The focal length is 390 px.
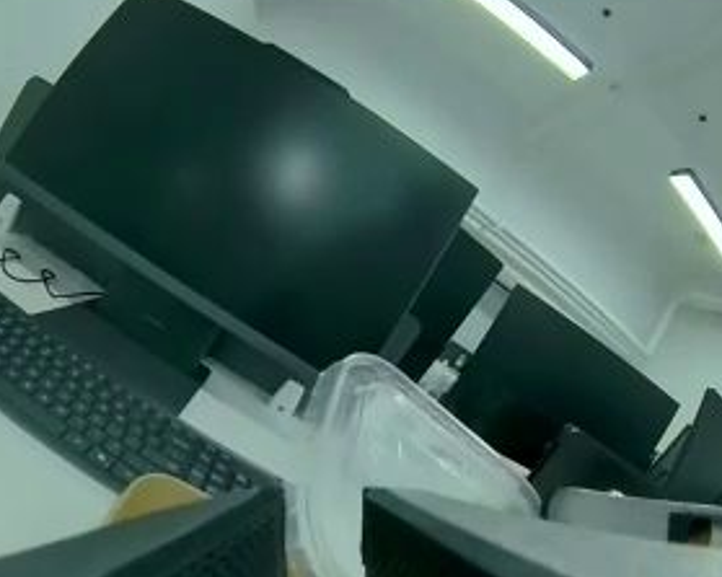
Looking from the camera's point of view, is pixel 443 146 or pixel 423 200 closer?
pixel 423 200

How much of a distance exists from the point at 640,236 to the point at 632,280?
39.3 cm

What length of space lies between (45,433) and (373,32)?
134.76 inches

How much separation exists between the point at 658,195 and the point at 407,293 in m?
3.69

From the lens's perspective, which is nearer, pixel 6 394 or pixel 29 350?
pixel 6 394

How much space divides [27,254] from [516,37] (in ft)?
10.43

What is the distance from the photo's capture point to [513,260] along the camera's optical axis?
2987 millimetres

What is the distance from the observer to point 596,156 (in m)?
2.97

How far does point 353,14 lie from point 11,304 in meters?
3.38

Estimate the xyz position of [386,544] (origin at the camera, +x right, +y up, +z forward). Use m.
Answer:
(0.007, -0.063, 0.087)

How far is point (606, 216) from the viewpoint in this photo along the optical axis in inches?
121.00

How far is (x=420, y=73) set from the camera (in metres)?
2.89

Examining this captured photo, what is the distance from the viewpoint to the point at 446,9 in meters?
2.60

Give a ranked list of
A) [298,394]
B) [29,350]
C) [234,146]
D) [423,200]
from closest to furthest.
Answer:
[29,350] → [234,146] → [423,200] → [298,394]

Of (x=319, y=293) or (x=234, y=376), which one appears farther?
(x=234, y=376)

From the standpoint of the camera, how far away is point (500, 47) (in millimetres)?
2661

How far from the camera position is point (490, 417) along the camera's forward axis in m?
0.89

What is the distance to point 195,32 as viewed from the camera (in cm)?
41.2

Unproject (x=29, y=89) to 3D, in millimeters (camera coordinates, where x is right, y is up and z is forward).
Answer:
(-543, 341, 477)

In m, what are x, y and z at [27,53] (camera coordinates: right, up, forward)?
(-1.238, 0.914, 1.039)

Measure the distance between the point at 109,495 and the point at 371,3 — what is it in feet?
11.88

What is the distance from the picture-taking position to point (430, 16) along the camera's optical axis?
2746 mm

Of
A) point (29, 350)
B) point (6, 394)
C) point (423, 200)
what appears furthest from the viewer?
point (423, 200)
